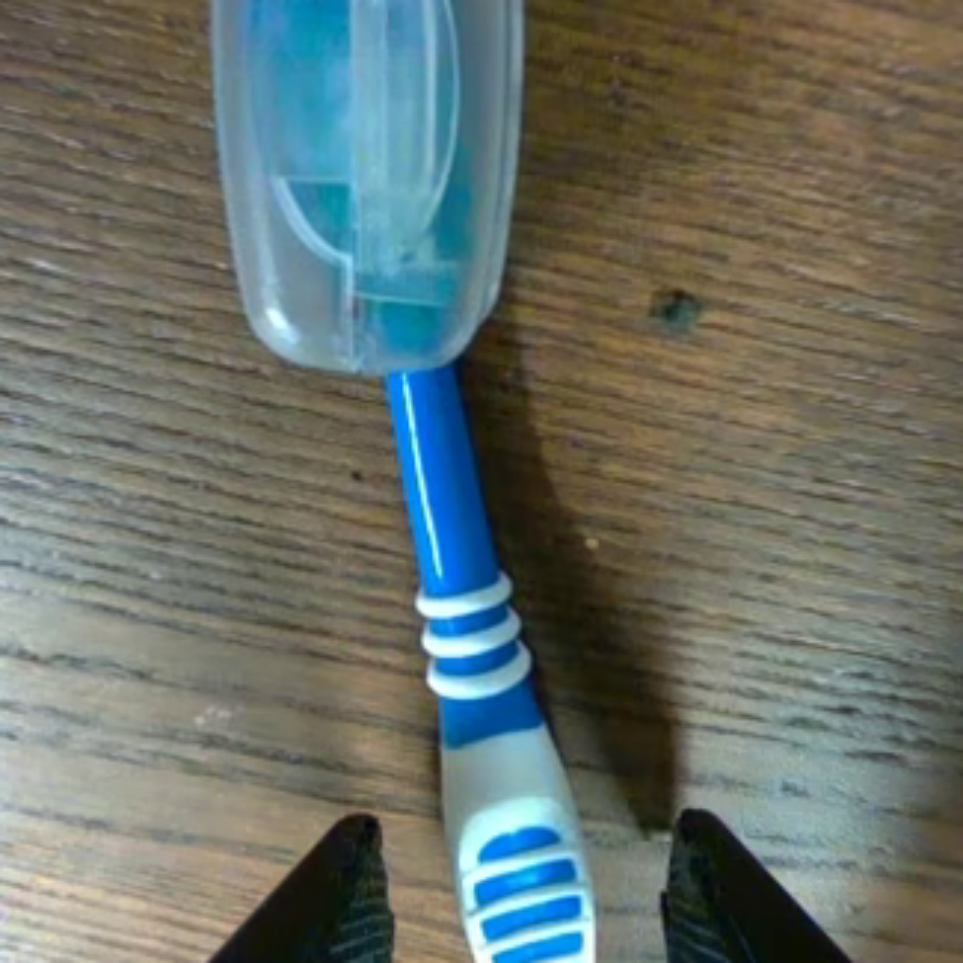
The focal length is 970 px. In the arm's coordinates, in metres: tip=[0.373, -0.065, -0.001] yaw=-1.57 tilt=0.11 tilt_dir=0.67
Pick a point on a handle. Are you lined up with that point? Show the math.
Handle: pixel (531, 922)
Where the gripper would land: (527, 864)
Offset right in the image ~ 0.001 m
Offset up in the image ~ -0.004 m
Image right, in the arm's axes = (cos(yaw), sin(yaw)) = (cos(-1.57), sin(-1.57)) = (0.001, -1.000)
Image up, in the arm's axes = (-sin(yaw), cos(yaw)) = (1.000, 0.001)
Move = offset right * image right + offset up * image up = 0.001 * (0.001, -1.000) + (-0.004) * (1.000, 0.001) = (-0.004, -0.001) m
Goal = tip + move = (0.373, -0.065) + (-0.004, -0.001) = (0.369, -0.066) m
Distance to move = sqrt((-0.004)**2 + (-0.001)**2) = 0.004 m
Lined up (within 0.02 m)? 0.004 < 0.02, so yes
